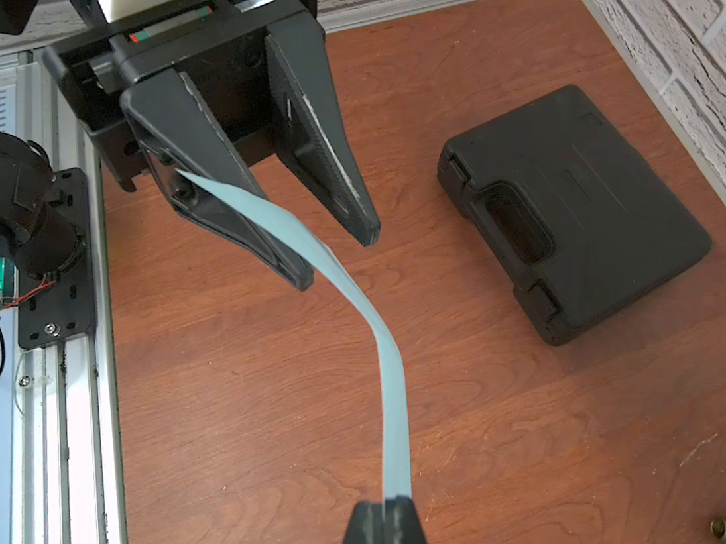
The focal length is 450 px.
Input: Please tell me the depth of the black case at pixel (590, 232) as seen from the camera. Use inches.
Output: about 17.3 inches
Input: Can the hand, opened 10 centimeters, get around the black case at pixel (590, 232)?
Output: no
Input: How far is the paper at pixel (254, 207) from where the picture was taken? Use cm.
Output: about 14.7 centimeters
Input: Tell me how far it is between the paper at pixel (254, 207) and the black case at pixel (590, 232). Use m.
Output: about 0.381 meters
